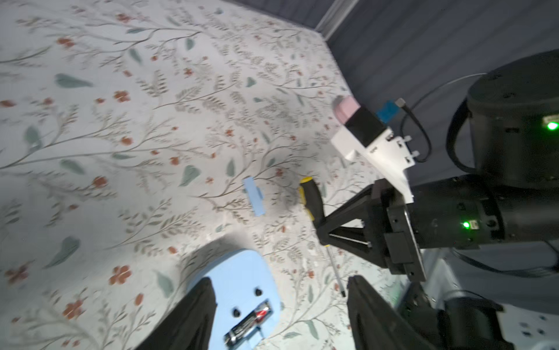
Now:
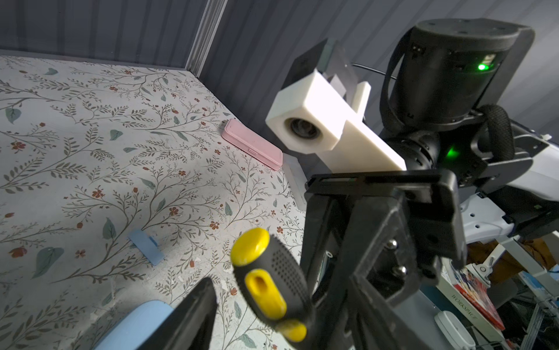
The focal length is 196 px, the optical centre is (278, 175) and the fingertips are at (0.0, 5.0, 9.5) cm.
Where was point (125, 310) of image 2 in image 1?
[229, 245]
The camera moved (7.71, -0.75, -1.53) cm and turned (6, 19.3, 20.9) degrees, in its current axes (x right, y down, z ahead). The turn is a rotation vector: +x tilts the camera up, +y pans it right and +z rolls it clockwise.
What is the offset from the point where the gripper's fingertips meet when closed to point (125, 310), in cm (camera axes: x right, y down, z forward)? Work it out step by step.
Same point in image 1: (229, 245)
Lens distortion: small
With the camera's turn undone = (229, 245) rotated by (-6, -19.3, -20.9) degrees = (186, 309)
Disparity in x = 186 - 125 = 61 px
Pixels from centre = 186 - 278 = -92 px
Depth = (focal length × move right - pixels from centre × move ahead) / disparity = (196 × 7.71 - (-92) × (-1.53)) / 61 = (1511.16 - 140.76) / 61 = 1370.4 / 61 = 22.5 cm
Right of the camera ≈ -17.7 cm
Down from the camera ≈ 14.6 cm
From the fingertips = (right, down, depth) - fingertips = (-17.7, 14.6, 22.5) - (0.0, 5.0, 9.5) = (-17.7, 9.6, 13.0) cm
Between the fingers? no
